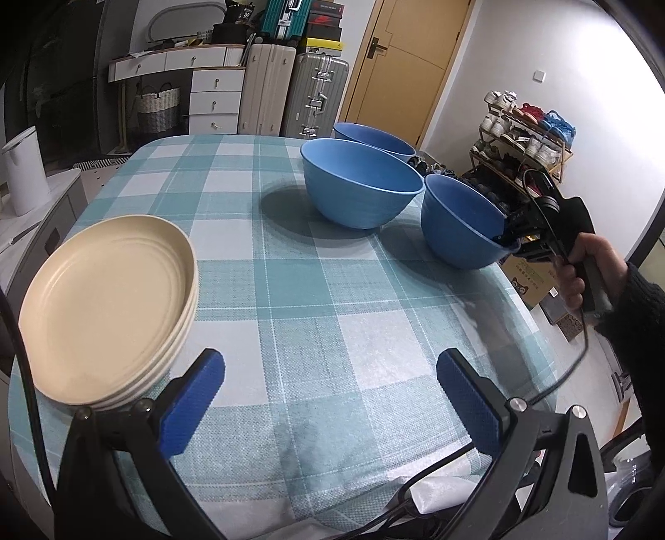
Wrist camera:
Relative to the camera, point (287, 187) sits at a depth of 38.2 centimeters.
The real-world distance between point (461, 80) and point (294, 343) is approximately 273.4 centimeters.
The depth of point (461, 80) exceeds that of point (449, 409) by 147.1 centimeters.
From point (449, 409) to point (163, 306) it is 27.0 centimeters.
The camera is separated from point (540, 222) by 24.0 centimeters.
